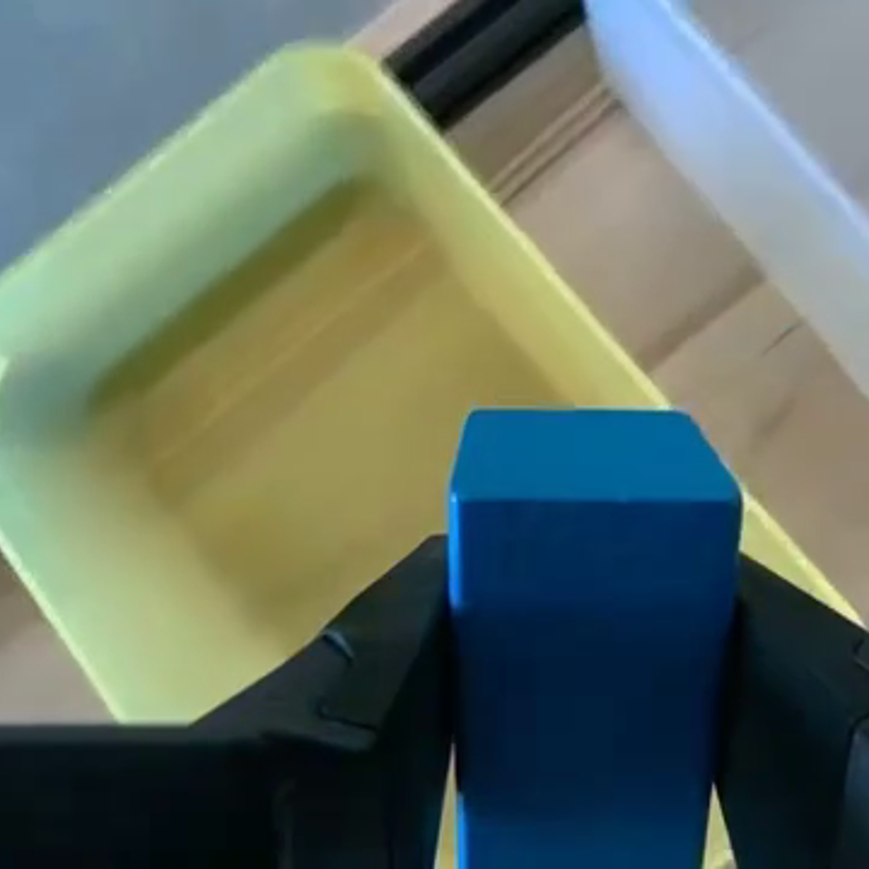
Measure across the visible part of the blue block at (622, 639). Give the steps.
Physical size ≈ 2.9 cm
Edge pixels: (455, 639), (727, 639)
Size in pixels = 727 - 455 = 272 px
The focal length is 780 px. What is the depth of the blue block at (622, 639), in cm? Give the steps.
Depth = focal length · physical size / size in pixels = 780 · 2.9 / 272 = 8.3 cm
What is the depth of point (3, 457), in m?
0.176
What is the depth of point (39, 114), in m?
0.251
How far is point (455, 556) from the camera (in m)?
0.081
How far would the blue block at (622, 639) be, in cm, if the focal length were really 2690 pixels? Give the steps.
Depth = focal length · physical size / size in pixels = 2690 · 2.9 / 272 = 28.7 cm
